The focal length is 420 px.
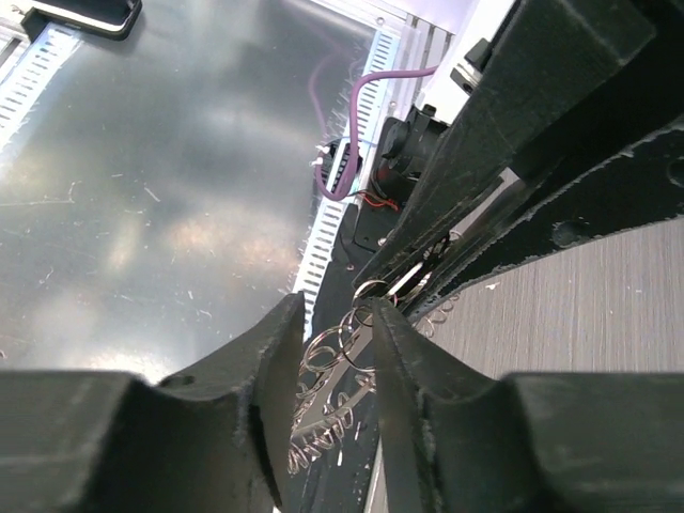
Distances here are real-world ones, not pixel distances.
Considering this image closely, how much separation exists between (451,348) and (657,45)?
44.2 cm

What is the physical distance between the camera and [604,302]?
574 millimetres

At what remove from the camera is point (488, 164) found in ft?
0.370

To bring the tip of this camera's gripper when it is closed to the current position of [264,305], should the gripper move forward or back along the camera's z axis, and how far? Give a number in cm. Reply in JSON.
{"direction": "forward", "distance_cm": 30.0}

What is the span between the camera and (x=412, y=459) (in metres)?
0.064

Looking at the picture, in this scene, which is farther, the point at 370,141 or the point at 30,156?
the point at 370,141

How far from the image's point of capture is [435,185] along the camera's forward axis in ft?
0.413

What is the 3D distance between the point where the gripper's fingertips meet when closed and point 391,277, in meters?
0.023

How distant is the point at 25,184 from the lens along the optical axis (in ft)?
1.395

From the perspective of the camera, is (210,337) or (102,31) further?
(102,31)

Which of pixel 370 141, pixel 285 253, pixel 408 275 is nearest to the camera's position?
pixel 408 275

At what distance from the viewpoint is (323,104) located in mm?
556

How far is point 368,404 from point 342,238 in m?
0.188

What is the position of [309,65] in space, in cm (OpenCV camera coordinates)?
(-4.7, -26.1, 57.2)

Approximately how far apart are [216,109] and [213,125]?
2.4 cm

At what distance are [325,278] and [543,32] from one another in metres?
0.406

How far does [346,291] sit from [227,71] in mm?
322

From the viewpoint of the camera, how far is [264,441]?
0.242 ft

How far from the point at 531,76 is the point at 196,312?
401mm

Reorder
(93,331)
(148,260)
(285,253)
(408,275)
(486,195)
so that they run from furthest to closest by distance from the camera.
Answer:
(285,253)
(148,260)
(93,331)
(408,275)
(486,195)

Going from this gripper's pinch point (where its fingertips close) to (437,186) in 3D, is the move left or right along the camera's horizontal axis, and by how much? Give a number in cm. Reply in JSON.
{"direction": "right", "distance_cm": 3.1}

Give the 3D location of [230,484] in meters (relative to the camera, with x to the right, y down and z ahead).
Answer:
(-0.017, 0.034, 0.063)

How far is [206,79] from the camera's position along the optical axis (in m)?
0.522

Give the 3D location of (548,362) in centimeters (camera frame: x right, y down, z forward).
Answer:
(25.7, 13.4, 52.0)

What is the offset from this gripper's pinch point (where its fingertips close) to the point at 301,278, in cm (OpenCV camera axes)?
(-4.4, 0.7, 32.1)

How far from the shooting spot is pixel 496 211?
0.126m

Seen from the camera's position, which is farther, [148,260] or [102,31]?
[102,31]
